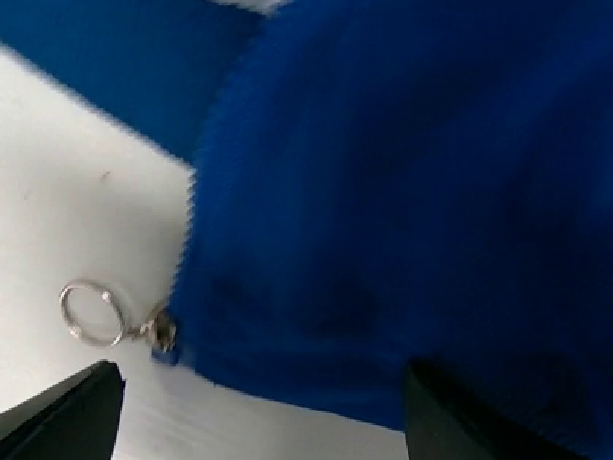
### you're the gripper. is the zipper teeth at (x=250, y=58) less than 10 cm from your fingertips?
yes

